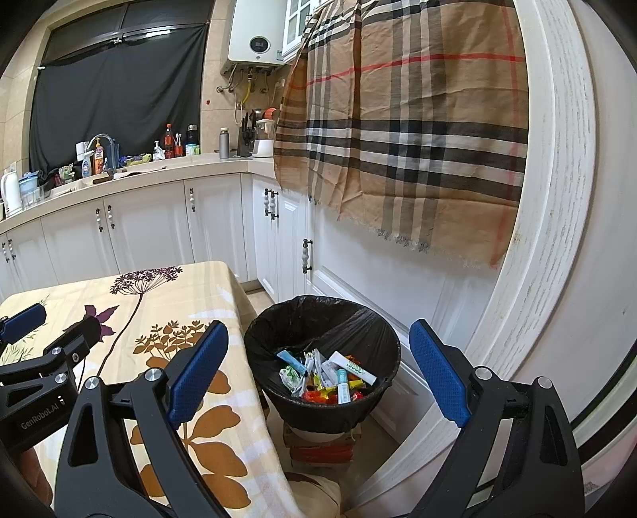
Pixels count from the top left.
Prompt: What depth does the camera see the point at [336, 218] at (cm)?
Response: 63.7 centimetres

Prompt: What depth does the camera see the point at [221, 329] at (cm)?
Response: 10.5 centimetres

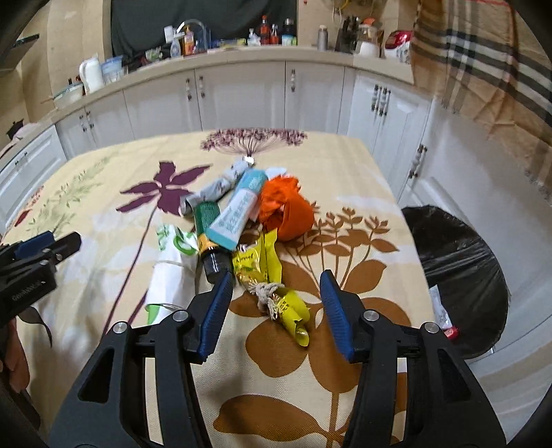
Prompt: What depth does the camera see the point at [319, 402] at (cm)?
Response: 8.7 centimetres

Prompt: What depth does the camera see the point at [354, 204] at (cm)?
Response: 20.4 centimetres

